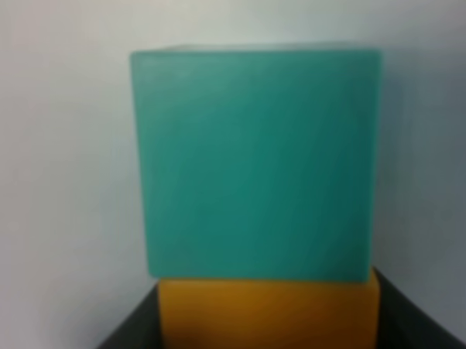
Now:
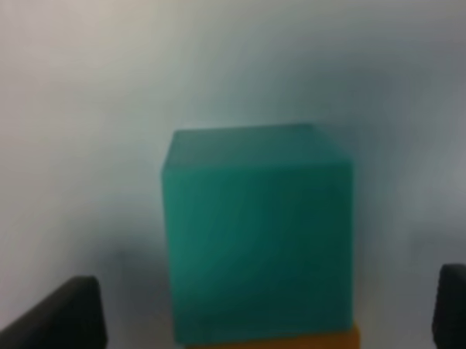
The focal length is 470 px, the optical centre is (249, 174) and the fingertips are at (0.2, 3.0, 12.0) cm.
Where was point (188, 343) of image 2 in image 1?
[162, 276]
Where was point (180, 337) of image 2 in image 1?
[153, 266]
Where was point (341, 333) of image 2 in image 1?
[355, 285]
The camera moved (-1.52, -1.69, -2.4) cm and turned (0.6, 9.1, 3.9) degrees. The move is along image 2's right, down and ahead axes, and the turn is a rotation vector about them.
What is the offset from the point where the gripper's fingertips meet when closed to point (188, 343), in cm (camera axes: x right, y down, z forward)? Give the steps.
Match in image 1: (162, 276)
Lens distortion: small
Without the rotation = (162, 276) rotated by (-0.6, -9.1, -3.9) degrees = (89, 294)
Parallax in x = 89 - 188 = -99 px
Pixels from centre = 89 - 249 = -160 px
Depth = (focal length × move right - pixels from centre × move ahead) / parallax = (470 × (-1.52) - (-160) × (-2.4)) / (-99) = (-714.4 - 384) / (-99) = -1098.4 / (-99) = 11.1 cm
Right of the camera = (x - centre x) × depth / focal length = (188 - 249) × 11.1 / 470 = -1.4 cm
Down from the camera = (y - centre y) × depth / focal length = (343 - 174) × 11.1 / 470 = 4.0 cm
From the fingertips = (right, down, depth) - fingertips = (-1.4, 4.0, 11.1) - (0.2, 3.0, 12.0) = (-1.6, 1.0, -0.9) cm
Is that point where the fingertips would close? yes
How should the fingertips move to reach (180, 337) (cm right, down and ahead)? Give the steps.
Match in image 1: (153, 266)
Lens distortion: small
Without the rotation = (153, 266) rotated by (-0.6, -9.1, -3.9) degrees = (79, 285)
Parallax in x = 79 - 180 = -101 px
Pixels from centre = 79 - 249 = -170 px
Depth = (focal length × move right - pixels from centre × move ahead) / parallax = (470 × (-1.52) - (-170) × (-2.4)) / (-101) = (-714.4 - 408) / (-101) = -1122.4 / (-101) = 11.1 cm
Right of the camera = (x - centre x) × depth / focal length = (180 - 249) × 11.1 / 470 = -1.6 cm
Down from the camera = (y - centre y) × depth / focal length = (337 - 174) × 11.1 / 470 = 3.8 cm
From the fingertips = (right, down, depth) - fingertips = (-1.6, 3.8, 11.1) - (0.2, 3.0, 12.0) = (-1.8, 0.8, -0.9) cm
Is that point where the fingertips would close? yes
